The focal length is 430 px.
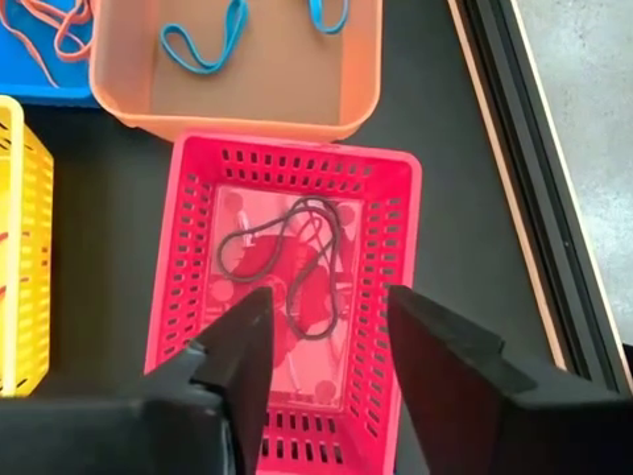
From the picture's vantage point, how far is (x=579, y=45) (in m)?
1.147

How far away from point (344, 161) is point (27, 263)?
158 mm

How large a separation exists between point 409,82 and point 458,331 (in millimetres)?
216

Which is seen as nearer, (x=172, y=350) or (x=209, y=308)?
(x=172, y=350)

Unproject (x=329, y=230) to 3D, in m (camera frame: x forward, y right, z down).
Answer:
(0.249, 0.007, -0.004)

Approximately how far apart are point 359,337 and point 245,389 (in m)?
0.173

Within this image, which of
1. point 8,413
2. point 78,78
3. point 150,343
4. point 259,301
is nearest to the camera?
point 8,413

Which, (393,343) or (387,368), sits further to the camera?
(387,368)

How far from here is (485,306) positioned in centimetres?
26.1

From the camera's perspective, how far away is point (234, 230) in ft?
0.798

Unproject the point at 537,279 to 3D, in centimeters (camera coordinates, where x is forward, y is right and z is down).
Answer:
(26.2, 13.0, 2.5)

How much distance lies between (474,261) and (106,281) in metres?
0.215

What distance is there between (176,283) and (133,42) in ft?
0.414

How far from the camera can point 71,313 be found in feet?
0.771

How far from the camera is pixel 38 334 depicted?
0.694ft

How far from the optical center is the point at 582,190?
1.120 metres

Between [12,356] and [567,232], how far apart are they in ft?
0.947

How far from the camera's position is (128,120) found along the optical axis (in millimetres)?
183

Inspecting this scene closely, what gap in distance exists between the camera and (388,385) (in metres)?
0.199

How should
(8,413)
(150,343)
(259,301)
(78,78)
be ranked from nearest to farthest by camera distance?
(8,413) < (259,301) < (150,343) < (78,78)

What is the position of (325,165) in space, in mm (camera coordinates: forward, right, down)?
(211, 4, -35)

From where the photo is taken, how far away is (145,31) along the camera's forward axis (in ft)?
0.758

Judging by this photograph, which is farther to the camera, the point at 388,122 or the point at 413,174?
the point at 388,122
